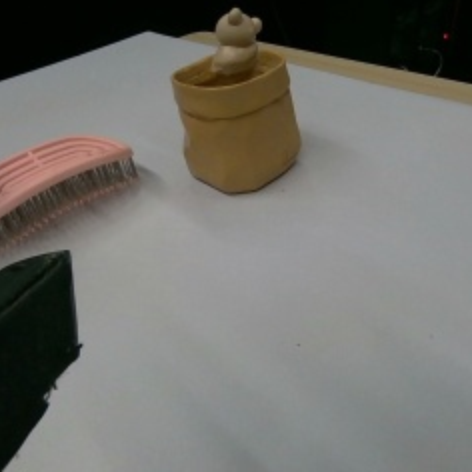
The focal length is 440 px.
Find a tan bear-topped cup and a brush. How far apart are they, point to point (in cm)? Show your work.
Tan bear-topped cup: at (221, 111), depth: about 26.2 cm
Brush: at (69, 171), depth: about 28.4 cm
Gap in the image plane: about 10.6 cm
Depth gap = 28.4 - 26.2 = 2.2 cm
Distance = sqrt(gap in the image plane^2 + depth gap^2) = sqrt(10.6^2 + 2.2^2) = 10.8 cm
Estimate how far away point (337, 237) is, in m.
0.258
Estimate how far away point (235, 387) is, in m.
0.190
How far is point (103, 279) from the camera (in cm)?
25.1
